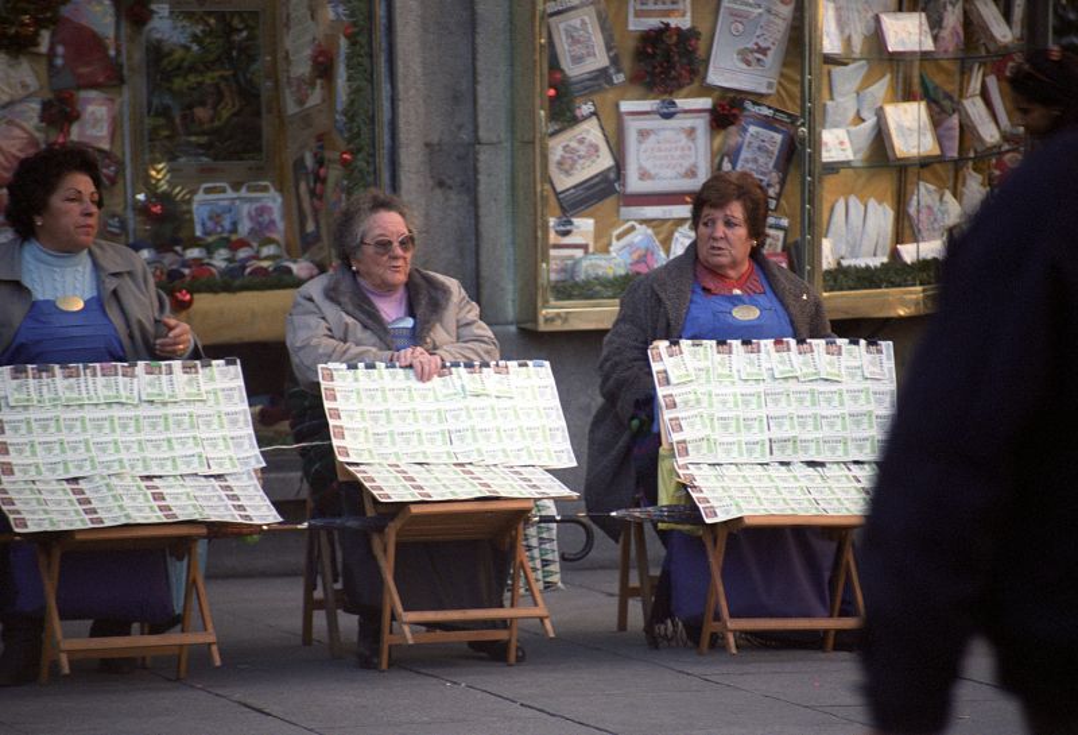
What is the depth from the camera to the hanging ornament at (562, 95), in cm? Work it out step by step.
Edges: (557, 67), (560, 128)
Real span parallel to the image plane ≈ 26.4 cm
Span in pixels = √((560 − 557)² + (128 − 67)²) = 61 px
Focal length ≈ 3800 px
Depth = focal length × real span / span in pixels = 3800 × 26.4 / 61 = 1644.6 cm
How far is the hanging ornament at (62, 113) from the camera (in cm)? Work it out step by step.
Edges: (60, 90), (60, 142)
Real span parallel to the image plane ≈ 22.7 cm
Span in pixels = 142 − 90 = 52 px
Depth = focal length × real span / span in pixels = 3800 × 22.7 / 52 = 1658.8 cm
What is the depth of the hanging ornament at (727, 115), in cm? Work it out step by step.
Edges: (726, 95), (726, 129)
Real span parallel to the image plane ≈ 15.0 cm
Span in pixels = 129 − 95 = 34 px
Depth = focal length × real span / span in pixels = 3800 × 15.0 / 34 = 1676.5 cm
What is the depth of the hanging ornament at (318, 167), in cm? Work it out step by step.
Edges: (314, 137), (320, 210)
Real span parallel to the image plane ≈ 32.8 cm
Span in pixels = √((320 − 314)² + (210 − 137)²) = 73 px
Depth = focal length × real span / span in pixels = 3800 × 32.8 / 73 = 1707.4 cm
